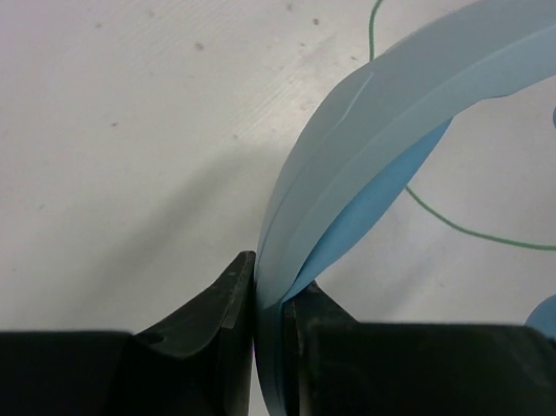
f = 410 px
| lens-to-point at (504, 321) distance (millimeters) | 430 |
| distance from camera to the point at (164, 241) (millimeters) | 361 |
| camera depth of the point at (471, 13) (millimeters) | 90 |
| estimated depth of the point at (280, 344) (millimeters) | 108 |
